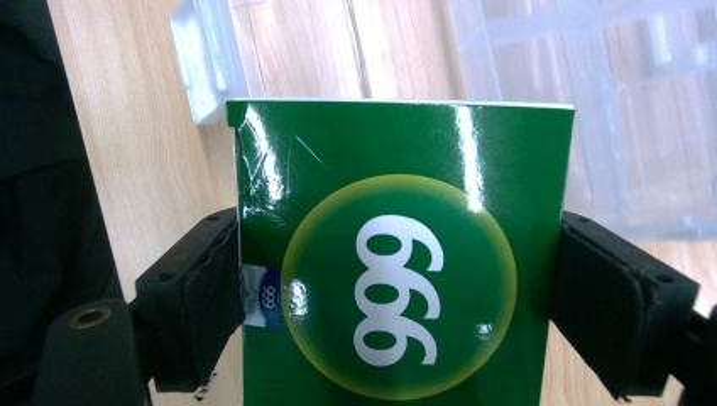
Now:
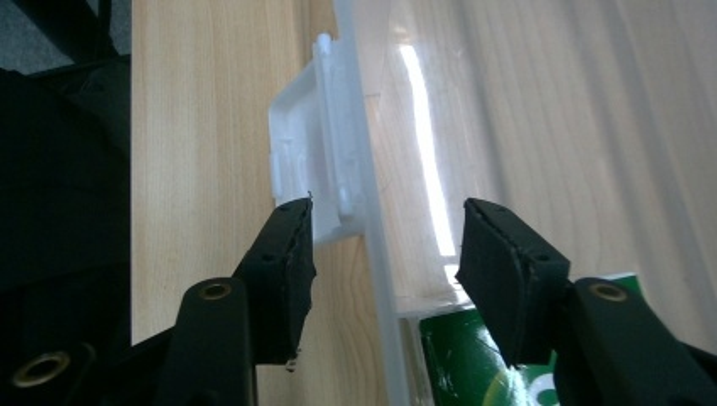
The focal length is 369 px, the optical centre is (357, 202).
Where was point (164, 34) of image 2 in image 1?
out of view
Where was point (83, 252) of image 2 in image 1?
[41, 148]
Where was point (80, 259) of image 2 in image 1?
[40, 153]
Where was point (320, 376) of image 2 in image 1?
hidden
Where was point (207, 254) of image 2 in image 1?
[145, 138]
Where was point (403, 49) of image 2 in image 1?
out of view
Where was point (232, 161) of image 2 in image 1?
[152, 64]
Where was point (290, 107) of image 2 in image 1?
[186, 18]
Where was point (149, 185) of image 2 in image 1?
[86, 87]
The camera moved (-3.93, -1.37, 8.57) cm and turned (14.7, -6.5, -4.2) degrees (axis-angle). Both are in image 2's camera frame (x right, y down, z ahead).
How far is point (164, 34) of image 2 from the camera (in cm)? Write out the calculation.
In image 1: out of view, so can't triangulate
Depth ≈ 23.4 cm
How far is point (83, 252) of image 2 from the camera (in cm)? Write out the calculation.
In image 1: (41, 148)
Lens distortion: small
With the camera's turn undone = (41, 148) rotated by (-14.7, 6.5, 4.2) degrees = (111, 224)
Disparity in x = 111 - 83 = 28 px
Pixels from centre = 111 - 357 = -246 px
Depth = (focal length * move right - pixels from centre * move ahead) / disparity = (369 * (-3.93) - (-246) * 8.57) / 28 = (-1450.17 - (-2108.22)) / 28 = 658.05 / 28 = 23.5 cm
